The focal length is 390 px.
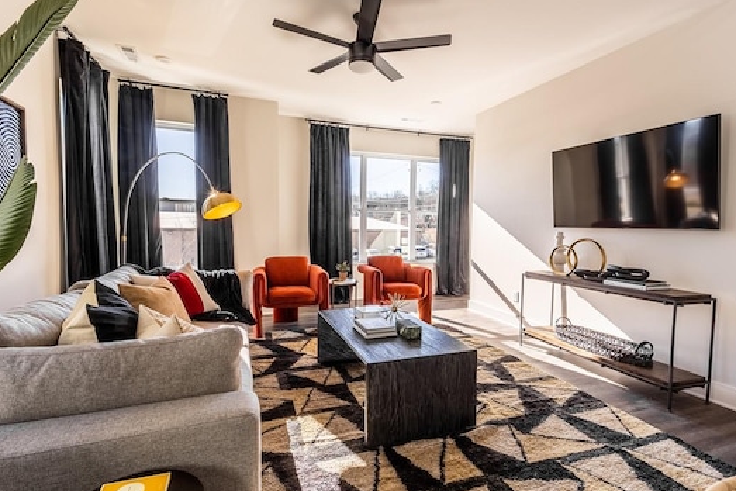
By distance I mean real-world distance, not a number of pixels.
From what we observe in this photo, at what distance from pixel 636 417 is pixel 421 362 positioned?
144 centimetres

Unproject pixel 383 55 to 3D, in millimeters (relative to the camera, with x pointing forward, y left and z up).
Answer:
(3424, -140, 1658)

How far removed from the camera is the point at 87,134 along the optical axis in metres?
3.16

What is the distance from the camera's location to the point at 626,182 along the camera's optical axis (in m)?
3.07

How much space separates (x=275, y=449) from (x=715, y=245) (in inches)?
120

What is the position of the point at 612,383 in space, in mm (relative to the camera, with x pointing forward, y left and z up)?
(2850, -1807, -1016)

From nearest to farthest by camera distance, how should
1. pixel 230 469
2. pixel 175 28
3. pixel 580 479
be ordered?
pixel 230 469
pixel 580 479
pixel 175 28

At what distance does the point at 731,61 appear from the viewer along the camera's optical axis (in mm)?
2483

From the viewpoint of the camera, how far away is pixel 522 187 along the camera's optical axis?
14.2 ft

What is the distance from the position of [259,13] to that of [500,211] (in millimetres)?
3275

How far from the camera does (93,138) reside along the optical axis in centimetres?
326

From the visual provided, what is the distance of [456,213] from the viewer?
6.32 metres

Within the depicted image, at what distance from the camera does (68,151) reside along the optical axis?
3.00 metres

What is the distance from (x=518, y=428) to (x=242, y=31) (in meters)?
3.32

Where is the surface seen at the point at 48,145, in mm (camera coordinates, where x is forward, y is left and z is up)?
(2812, 2254, 706)

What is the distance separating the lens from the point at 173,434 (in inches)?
45.3

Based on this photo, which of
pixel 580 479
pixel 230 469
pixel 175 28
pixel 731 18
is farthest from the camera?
pixel 175 28

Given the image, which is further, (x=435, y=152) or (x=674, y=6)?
(x=435, y=152)

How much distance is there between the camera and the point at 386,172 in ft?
20.1

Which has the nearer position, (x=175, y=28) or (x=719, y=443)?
(x=719, y=443)

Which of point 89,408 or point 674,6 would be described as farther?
point 674,6

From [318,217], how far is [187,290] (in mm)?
2726

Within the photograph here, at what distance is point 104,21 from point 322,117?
2849mm
